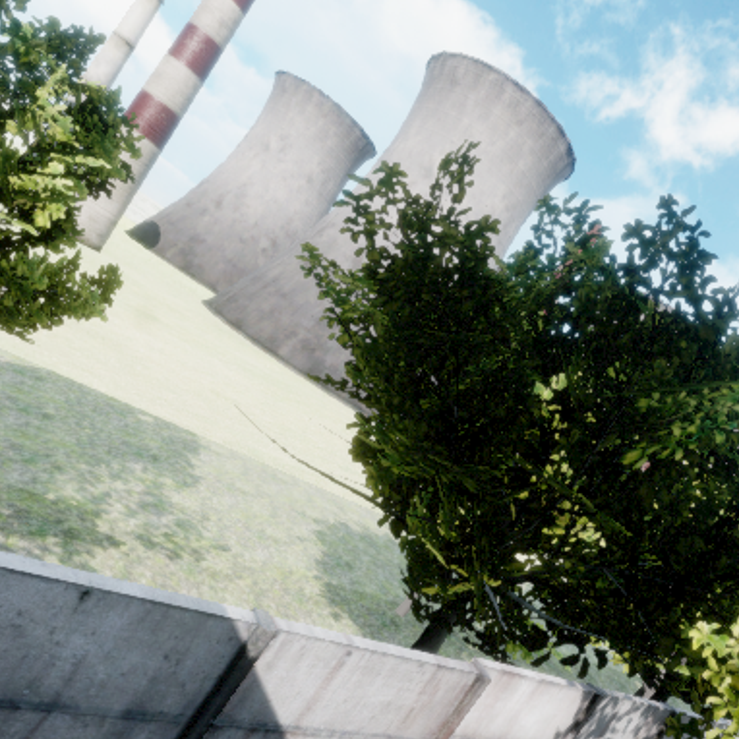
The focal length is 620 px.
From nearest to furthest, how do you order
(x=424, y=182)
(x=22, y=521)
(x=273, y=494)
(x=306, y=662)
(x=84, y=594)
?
(x=84, y=594)
(x=306, y=662)
(x=22, y=521)
(x=273, y=494)
(x=424, y=182)

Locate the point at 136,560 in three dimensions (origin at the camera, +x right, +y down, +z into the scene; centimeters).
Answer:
(-454, 384, 1273)

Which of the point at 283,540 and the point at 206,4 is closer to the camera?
the point at 283,540

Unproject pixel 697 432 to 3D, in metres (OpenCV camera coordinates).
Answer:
(3.67, 0.70, 6.46)

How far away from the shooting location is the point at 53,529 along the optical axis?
39.9ft

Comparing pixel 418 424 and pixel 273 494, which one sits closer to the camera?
pixel 418 424

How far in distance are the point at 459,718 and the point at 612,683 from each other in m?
22.8

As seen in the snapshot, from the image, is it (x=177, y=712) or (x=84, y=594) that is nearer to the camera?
(x=84, y=594)

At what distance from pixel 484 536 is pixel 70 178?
357 inches

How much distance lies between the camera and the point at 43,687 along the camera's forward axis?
13.6ft

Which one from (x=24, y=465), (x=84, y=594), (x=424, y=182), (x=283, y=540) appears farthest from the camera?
(x=424, y=182)

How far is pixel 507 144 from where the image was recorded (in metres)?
78.8

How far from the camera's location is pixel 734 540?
916cm

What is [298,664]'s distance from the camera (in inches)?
200

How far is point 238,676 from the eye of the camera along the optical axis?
477cm

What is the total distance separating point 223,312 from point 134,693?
247 feet

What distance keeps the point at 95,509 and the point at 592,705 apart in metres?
10.7

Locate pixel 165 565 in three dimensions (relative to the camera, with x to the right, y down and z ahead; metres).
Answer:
(-4.13, 4.11, 13.15)

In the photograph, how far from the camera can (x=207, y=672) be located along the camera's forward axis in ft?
15.4

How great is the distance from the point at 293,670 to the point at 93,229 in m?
64.6

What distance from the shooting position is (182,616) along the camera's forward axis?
4421mm

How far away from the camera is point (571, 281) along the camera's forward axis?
9.22m

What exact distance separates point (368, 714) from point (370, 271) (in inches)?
241
